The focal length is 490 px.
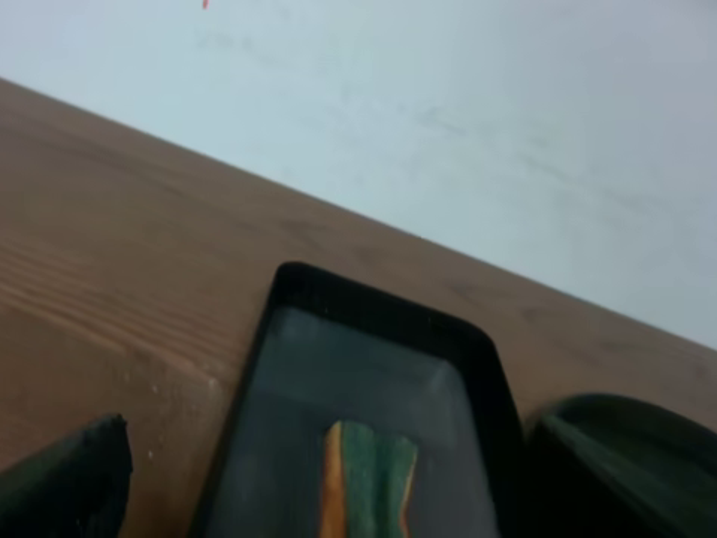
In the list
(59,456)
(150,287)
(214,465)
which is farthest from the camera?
(150,287)

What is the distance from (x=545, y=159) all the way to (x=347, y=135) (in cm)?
23.1

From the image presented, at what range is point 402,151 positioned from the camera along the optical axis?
569 mm

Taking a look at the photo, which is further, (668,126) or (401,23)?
(668,126)

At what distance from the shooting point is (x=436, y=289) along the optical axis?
1.745ft

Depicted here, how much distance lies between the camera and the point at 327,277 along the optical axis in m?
0.386

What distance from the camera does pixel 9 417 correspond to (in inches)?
9.31

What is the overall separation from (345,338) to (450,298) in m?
0.168

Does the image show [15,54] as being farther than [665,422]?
Yes

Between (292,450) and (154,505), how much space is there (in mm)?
84

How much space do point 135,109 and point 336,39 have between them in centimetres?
24.6

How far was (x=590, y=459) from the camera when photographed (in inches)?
3.02

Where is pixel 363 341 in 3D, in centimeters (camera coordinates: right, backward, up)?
(0.4, -40.4, -6.0)

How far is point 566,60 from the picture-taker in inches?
20.48

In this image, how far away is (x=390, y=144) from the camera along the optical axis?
1.853ft

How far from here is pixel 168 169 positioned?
1.703ft

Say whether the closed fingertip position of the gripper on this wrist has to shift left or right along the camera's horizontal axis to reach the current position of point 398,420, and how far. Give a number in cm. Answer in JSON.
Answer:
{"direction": "right", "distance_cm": 3.4}

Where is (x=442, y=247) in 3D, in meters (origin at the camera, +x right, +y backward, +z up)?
(0.107, -0.631, 0.028)

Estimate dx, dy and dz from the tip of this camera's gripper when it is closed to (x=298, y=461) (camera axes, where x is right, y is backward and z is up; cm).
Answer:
(-2.9, -19.0, -8.0)

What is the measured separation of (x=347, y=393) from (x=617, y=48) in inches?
17.83

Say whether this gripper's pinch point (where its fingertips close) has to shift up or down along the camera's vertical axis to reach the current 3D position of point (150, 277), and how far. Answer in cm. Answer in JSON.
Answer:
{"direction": "up", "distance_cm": 2.8}

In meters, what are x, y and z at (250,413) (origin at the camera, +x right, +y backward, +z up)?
(-0.068, -0.300, -0.090)

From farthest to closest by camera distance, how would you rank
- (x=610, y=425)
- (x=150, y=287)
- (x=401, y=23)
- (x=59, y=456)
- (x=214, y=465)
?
1. (x=401, y=23)
2. (x=610, y=425)
3. (x=150, y=287)
4. (x=214, y=465)
5. (x=59, y=456)

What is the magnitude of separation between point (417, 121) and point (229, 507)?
0.441 meters

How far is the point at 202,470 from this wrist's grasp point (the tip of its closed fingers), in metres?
0.195

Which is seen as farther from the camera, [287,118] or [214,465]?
[287,118]

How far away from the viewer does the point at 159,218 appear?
435mm
